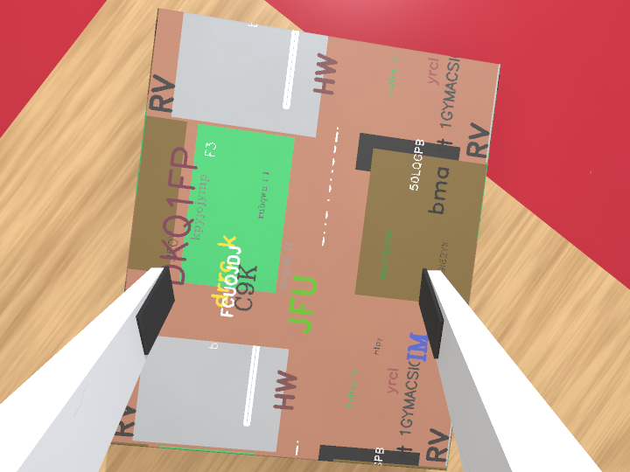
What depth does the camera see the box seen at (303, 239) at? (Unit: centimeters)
25.1 cm
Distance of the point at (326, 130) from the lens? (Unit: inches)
9.9 in
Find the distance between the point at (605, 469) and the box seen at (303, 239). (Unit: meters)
0.247 m
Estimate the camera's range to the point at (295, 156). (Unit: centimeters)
25.0 cm
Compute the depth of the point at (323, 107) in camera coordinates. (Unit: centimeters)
25.0 cm
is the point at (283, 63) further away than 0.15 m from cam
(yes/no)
Yes
